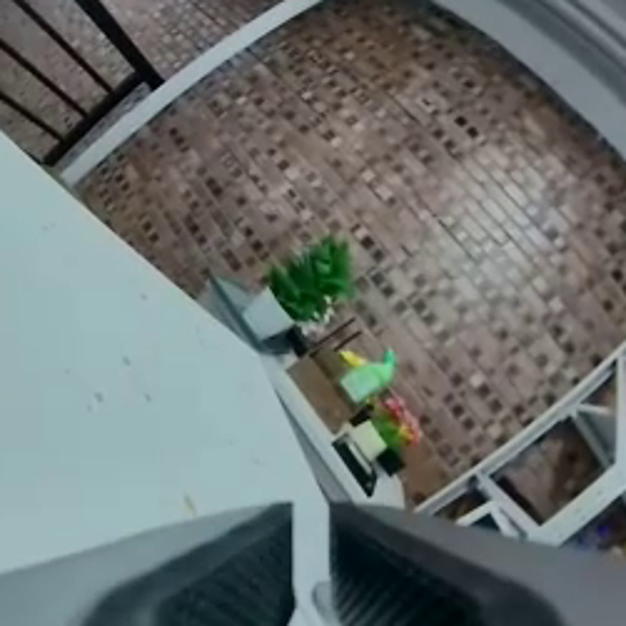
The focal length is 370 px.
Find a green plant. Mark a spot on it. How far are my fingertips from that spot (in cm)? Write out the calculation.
Where the fingertips would meet: pixel (323, 493), depth ≈ 11.0 cm
Green plant: pixel (315, 283), depth ≈ 79.7 cm
Ahead = object depth - fingertip depth = 79.7 - 11.0 = 68.7 cm
Right of the fingertips ≈ 3.0 cm
Down from the fingertips ≈ -13.5 cm
Total distance = sqrt(ahead^2 + right^2 + down^2) = sqrt(68.7^2 + 3.0^2 + (-13.5)^2) = 70.1 cm
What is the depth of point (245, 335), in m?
0.825
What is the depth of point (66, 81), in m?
2.051
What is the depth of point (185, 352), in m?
0.485
